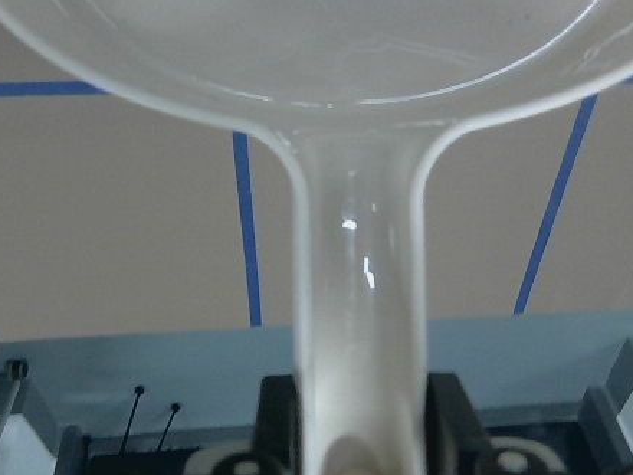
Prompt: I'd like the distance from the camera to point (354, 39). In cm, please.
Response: About 19.3 cm.

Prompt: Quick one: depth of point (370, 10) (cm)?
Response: About 19.4 cm.

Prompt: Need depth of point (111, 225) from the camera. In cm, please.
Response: About 49.8 cm.

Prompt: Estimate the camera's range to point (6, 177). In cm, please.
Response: About 46.5 cm.

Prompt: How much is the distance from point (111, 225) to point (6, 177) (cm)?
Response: About 7.8 cm.

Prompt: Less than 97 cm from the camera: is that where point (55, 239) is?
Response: Yep.

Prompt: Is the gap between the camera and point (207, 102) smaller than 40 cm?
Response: Yep.

